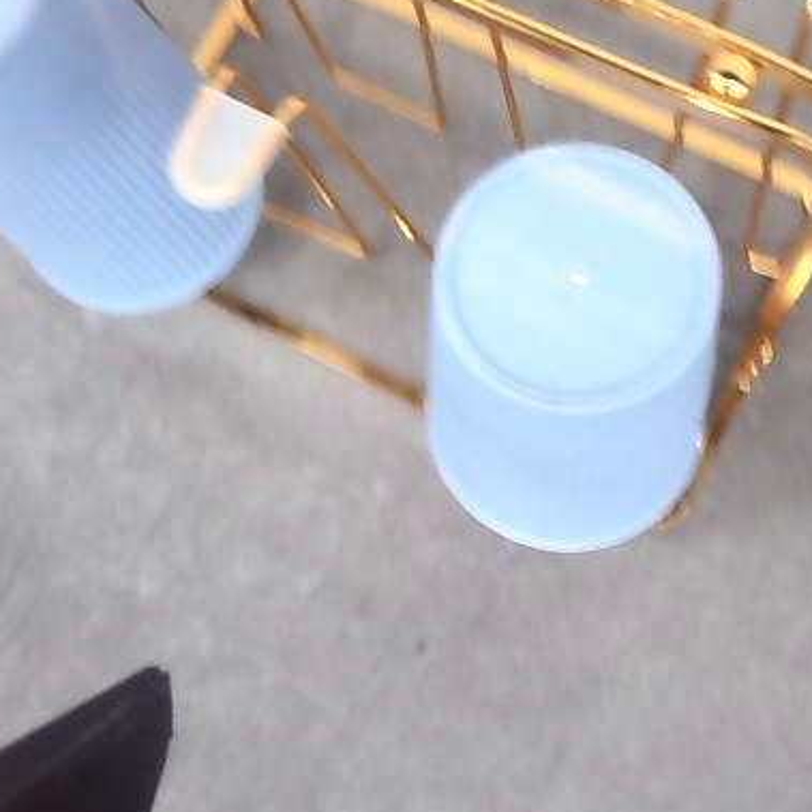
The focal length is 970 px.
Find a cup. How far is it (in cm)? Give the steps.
Position in the image: (577, 275)
Edge pixels: (430, 329), (711, 365)
Apparent size = sqrt((711 - 430)^2 + (365 - 329)^2) = 283 px
Physical size ≈ 5.7 cm
Distance from the camera = focal length * physical size / apparent size = 970 * 5.7 / 283 = 19.5 cm
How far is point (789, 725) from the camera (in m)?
0.310
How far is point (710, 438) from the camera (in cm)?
32.3
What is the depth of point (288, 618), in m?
0.333
